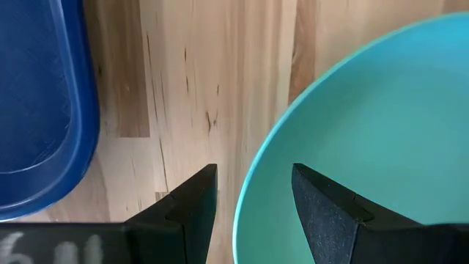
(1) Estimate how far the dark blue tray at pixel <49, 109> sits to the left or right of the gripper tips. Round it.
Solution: 12 cm left.
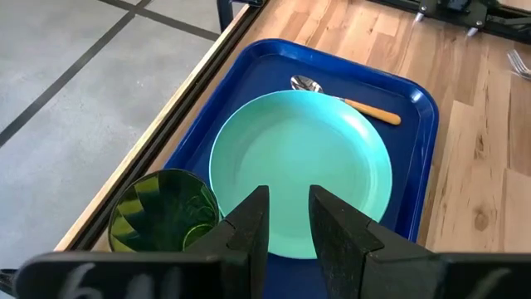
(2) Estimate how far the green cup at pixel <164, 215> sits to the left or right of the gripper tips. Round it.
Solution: 12 cm left.
